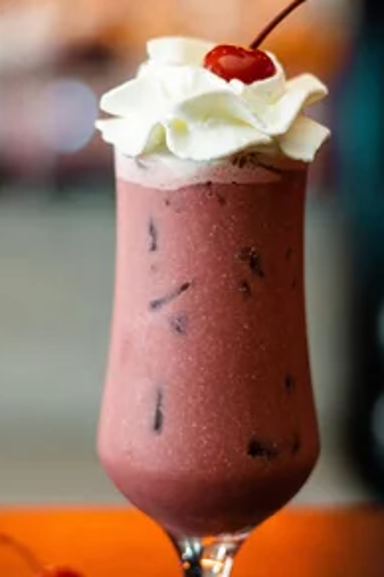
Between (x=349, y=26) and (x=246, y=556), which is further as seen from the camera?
(x=349, y=26)

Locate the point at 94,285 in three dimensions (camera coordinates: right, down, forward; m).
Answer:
(-0.16, 0.00, 2.84)

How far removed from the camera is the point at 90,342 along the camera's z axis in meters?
2.85

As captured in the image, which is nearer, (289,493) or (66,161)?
(289,493)

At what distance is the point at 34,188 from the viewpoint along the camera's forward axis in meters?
2.75

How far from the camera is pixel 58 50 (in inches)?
110

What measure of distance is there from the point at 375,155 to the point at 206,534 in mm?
1833

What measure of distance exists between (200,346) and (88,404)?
1967 millimetres

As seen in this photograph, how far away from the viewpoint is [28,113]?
9.24 ft

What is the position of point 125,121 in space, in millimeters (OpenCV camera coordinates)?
(-34, -85, 890)

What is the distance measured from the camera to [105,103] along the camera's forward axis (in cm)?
90

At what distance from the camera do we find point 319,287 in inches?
110

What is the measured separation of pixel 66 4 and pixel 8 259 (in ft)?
1.39

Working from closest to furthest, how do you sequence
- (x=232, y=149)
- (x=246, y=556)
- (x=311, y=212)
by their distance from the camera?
(x=232, y=149) → (x=246, y=556) → (x=311, y=212)

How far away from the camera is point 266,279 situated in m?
0.90

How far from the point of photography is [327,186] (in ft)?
9.16

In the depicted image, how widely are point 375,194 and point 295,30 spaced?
299mm

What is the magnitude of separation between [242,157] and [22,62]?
1.97 m

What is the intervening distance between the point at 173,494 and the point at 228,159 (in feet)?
0.57

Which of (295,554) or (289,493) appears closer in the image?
(289,493)

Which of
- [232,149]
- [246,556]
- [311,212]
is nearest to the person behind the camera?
[232,149]

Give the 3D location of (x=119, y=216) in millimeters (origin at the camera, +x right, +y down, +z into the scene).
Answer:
(-38, -38, 932)

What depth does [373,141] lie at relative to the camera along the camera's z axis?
2.72 meters
